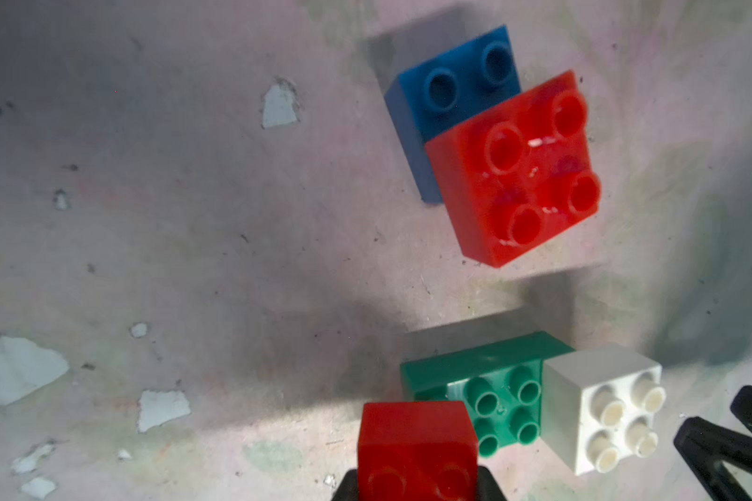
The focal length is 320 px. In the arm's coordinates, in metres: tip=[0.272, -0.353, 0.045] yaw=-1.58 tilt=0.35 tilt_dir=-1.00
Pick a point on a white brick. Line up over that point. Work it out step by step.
White brick: at (605, 411)
Going straight down, the gripper lands at: (417, 471)
Error right in the picture ~ 0.054 m
Error up in the picture ~ 0.017 m
Picture right, in the arm's axes = (cos(yaw), sin(yaw)) = (cos(-1.58), sin(-1.58)) = (-0.009, -1.000)
Picture up, in the arm's axes = (-sin(yaw), cos(yaw)) = (1.000, -0.009)
Move = error right * picture right + error up * picture up = 0.054 * (-0.009, -1.000) + 0.017 * (1.000, -0.009) = (0.017, -0.054) m
Goal = tip + move = (0.272, -0.353) + (0.017, -0.054) = (0.289, -0.407) m
Distance to move = sqrt(0.017**2 + (-0.054)**2) = 0.057 m
Already lined up (within 0.02 m)? 0.057 >= 0.02, so no
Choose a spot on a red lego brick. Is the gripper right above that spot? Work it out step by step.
Red lego brick: at (418, 459)
Going straight down, the gripper lands at: (417, 471)
Error right in the picture ~ -0.004 m
Error up in the picture ~ 0.016 m
Picture right, in the arm's axes = (cos(yaw), sin(yaw)) = (cos(-1.58), sin(-1.58)) = (-0.009, -1.000)
Picture up, in the arm's axes = (-sin(yaw), cos(yaw)) = (1.000, -0.009)
Move = error right * picture right + error up * picture up = -0.004 * (-0.009, -1.000) + 0.016 * (1.000, -0.009) = (0.016, 0.004) m
Goal = tip + move = (0.272, -0.353) + (0.016, 0.004) = (0.288, -0.349) m
Distance to move = sqrt(0.016**2 + 0.004**2) = 0.016 m
Lined up (within 0.02 m)? 0.016 < 0.02, so yes
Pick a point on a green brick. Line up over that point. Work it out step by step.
Green brick: at (498, 395)
Going straight down, the gripper lands at: (417, 471)
Error right in the picture ~ 0.032 m
Error up in the picture ~ 0.013 m
Picture right, in the arm's axes = (cos(yaw), sin(yaw)) = (cos(-1.58), sin(-1.58)) = (-0.009, -1.000)
Picture up, in the arm's axes = (-sin(yaw), cos(yaw)) = (1.000, -0.009)
Move = error right * picture right + error up * picture up = 0.032 * (-0.009, -1.000) + 0.013 * (1.000, -0.009) = (0.013, -0.032) m
Goal = tip + move = (0.272, -0.353) + (0.013, -0.032) = (0.285, -0.385) m
Distance to move = sqrt(0.013**2 + (-0.032)**2) = 0.035 m
Already lined up (within 0.02 m)? 0.035 >= 0.02, so no
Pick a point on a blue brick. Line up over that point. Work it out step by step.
Blue brick: at (444, 88)
Going straight down, the gripper lands at: (417, 471)
Error right in the picture ~ 0.009 m
Error up in the picture ~ 0.099 m
Picture right, in the arm's axes = (cos(yaw), sin(yaw)) = (cos(-1.58), sin(-1.58)) = (-0.009, -1.000)
Picture up, in the arm's axes = (-sin(yaw), cos(yaw)) = (1.000, -0.009)
Move = error right * picture right + error up * picture up = 0.009 * (-0.009, -1.000) + 0.099 * (1.000, -0.009) = (0.099, -0.010) m
Goal = tip + move = (0.272, -0.353) + (0.099, -0.010) = (0.371, -0.363) m
Distance to move = sqrt(0.099**2 + (-0.010)**2) = 0.100 m
Already lined up (within 0.02 m)? 0.100 >= 0.02, so no
